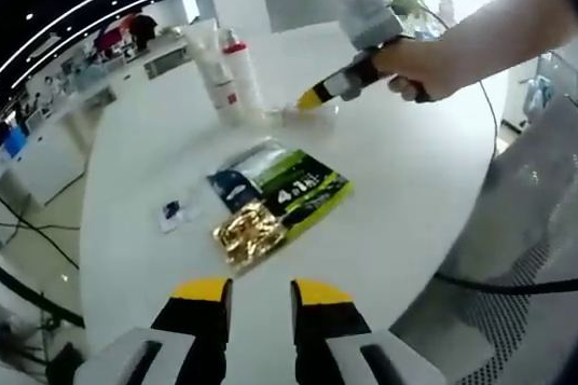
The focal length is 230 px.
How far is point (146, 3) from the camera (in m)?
3.520
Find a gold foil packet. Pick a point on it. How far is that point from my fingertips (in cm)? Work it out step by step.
Where the fingertips would meet: pixel (259, 262), depth ≈ 12.4 cm
Gold foil packet: pixel (248, 236), depth ≈ 21.4 cm
Forward = object depth - fingertip depth = 21.4 - 12.4 = 9.0 cm
Right of the fingertips ≈ -1.2 cm
Down from the fingertips ≈ 0.9 cm
Total distance = sqrt(forward^2 + right^2 + down^2) = sqrt(9.0^2 + (-1.2)^2 + 0.9^2) = 9.1 cm
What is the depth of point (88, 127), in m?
2.469
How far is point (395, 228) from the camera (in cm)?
18.7
